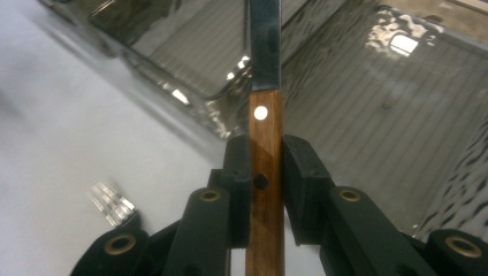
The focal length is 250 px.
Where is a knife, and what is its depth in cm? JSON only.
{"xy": [265, 132], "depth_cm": 8.5}
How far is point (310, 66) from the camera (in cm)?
23.0
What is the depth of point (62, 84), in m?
0.290
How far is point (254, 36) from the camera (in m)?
0.089
